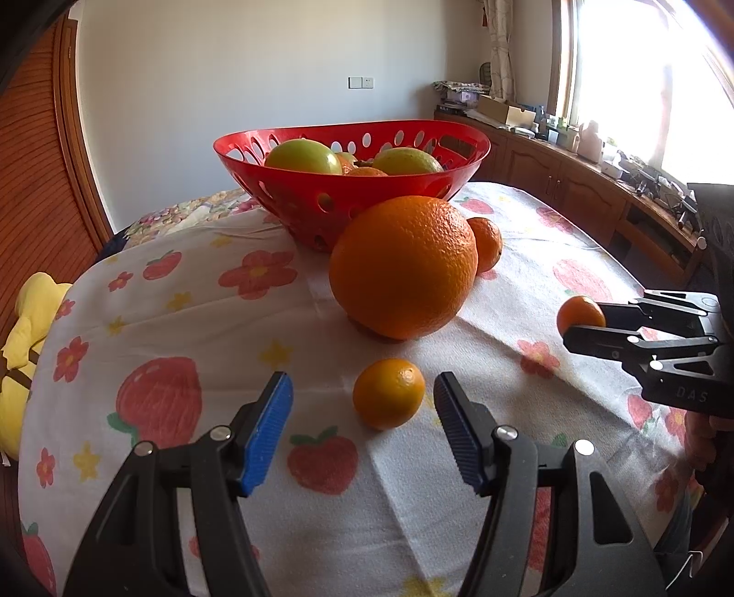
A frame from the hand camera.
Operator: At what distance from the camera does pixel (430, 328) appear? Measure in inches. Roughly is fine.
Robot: 6
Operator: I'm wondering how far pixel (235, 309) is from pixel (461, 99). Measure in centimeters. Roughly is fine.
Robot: 204
